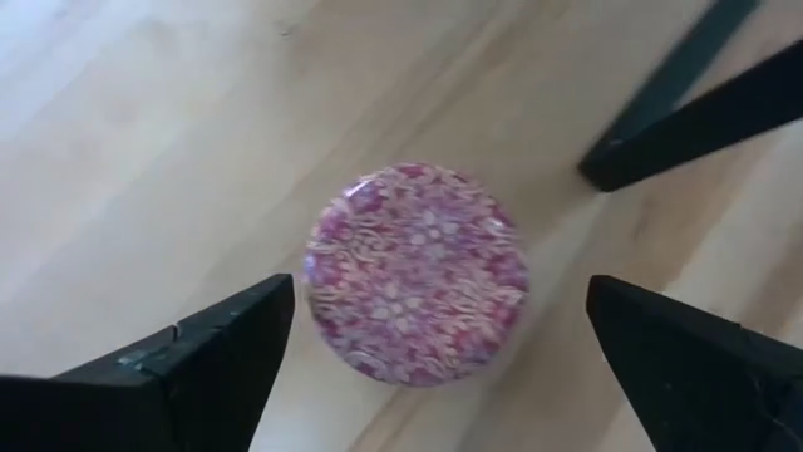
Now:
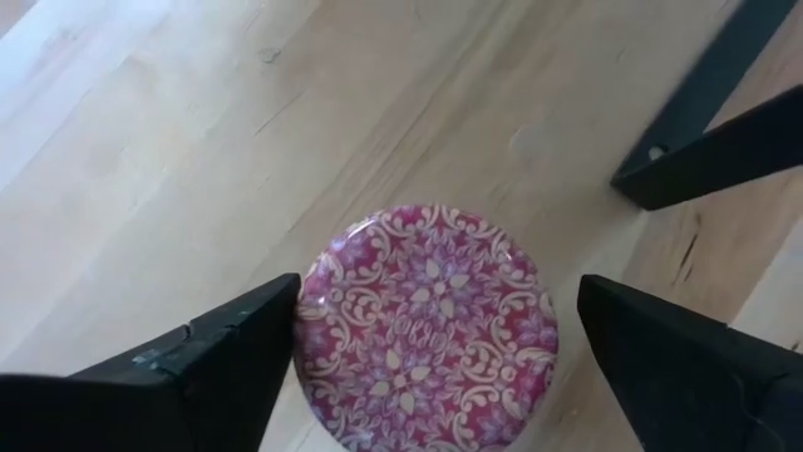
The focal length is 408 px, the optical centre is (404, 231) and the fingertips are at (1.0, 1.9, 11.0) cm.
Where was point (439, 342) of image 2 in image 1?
[431, 278]
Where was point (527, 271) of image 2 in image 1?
[508, 224]
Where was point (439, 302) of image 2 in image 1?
[432, 245]
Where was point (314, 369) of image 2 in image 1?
[323, 295]
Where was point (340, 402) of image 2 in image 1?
[345, 323]
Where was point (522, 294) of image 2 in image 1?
[503, 242]
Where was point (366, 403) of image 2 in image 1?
[369, 324]
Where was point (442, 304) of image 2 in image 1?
[435, 247]
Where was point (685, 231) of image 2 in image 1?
[635, 212]
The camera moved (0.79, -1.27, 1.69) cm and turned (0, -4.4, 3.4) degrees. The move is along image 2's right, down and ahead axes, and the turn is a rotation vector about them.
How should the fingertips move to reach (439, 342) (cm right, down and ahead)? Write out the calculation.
In image 1: (431, 278)
Lens distortion: small
Without the rotation = (431, 278) rotated by (0, 4.4, -3.4) degrees = (465, 276)
Shift in y = 276 − 342 = -66 px
Pixels from centre = 276 − 231 = 45 px
Depth = (focal length × move down − pixels from centre × move ahead) ÷ shift = (408 × (-1.27) − 45 × 1.69) ÷ (-66) = (-518.16 − 76.05) ÷ (-66) = -594.21 ÷ (-66) = 9.0 cm
Right of the camera = (x − centre x) × depth ÷ focal length = (439 − 404) × 9.0 ÷ 408 = 0.8 cm
Down from the camera = (y − centre y) × depth ÷ focal length = (342 − 231) × 9.0 ÷ 408 = 2.4 cm
From the fingertips = (right, down, depth) − fingertips = (0.8, 2.4, 9.0) − (1.0, 1.9, 11.0) = (-0.2, 0.5, -2.0) cm
Is that point where the fingertips would close? yes
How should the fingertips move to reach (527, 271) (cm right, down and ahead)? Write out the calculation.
In image 1: (508, 224)
Lens distortion: small
Without the rotation = (508, 224) rotated by (0, 4.4, -3.4) degrees = (541, 217)
Shift in y = 217 − 271 = -54 px
Pixels from centre = 217 − 231 = -14 px
Depth = (focal length × move down − pixels from centre × move ahead) ÷ shift = (408 × (-1.27) − (-14) × 1.69) ÷ (-54) = (-518.16 − (-23.66)) ÷ (-54) = -494.5 ÷ (-54) = 9.2 cm
Right of the camera = (x − centre x) × depth ÷ focal length = (527 − 404) × 9.2 ÷ 408 = 2.8 cm
Down from the camera = (y − centre y) × depth ÷ focal length = (271 − 231) × 9.2 ÷ 408 = 0.9 cm
From the fingertips = (right, down, depth) − fingertips = (2.8, 0.9, 9.2) − (1.0, 1.9, 11.0) = (1.8, -1.0, -1.8) cm
Is that point where the fingertips would close? maybe
